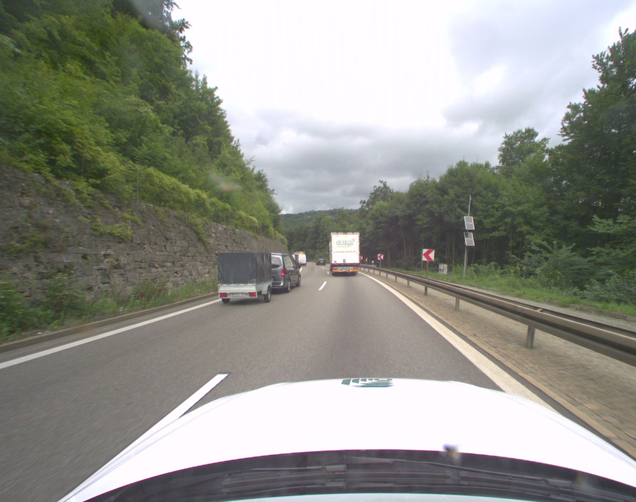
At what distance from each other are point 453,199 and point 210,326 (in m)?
32.1

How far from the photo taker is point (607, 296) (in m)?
11.6

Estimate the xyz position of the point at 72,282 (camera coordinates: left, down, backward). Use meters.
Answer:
(6.40, 0.84, -9.36)

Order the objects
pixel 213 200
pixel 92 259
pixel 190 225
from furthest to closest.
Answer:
1. pixel 213 200
2. pixel 190 225
3. pixel 92 259

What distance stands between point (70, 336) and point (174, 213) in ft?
29.1

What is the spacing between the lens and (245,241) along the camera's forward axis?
82.5ft

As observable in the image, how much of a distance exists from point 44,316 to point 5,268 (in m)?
1.25

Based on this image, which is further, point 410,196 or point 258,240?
point 410,196

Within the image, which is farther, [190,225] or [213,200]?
[213,200]

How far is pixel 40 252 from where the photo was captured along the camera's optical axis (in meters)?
8.71

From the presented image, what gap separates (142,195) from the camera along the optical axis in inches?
553

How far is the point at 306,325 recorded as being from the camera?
750cm

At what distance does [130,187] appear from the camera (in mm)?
13007

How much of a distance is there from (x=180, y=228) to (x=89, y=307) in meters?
7.03

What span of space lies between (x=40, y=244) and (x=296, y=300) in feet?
23.9

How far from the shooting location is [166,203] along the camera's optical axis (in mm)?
15727

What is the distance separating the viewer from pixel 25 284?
26.8 ft

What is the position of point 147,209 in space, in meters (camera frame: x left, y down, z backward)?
(6.52, -1.58, -13.44)

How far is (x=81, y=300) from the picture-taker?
9.14 meters

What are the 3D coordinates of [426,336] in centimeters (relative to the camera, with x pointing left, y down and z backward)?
(-217, 168, -587)

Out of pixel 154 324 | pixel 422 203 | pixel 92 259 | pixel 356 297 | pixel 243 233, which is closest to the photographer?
pixel 154 324

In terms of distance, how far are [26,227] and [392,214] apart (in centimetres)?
4732

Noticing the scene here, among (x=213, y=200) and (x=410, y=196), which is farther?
(x=410, y=196)
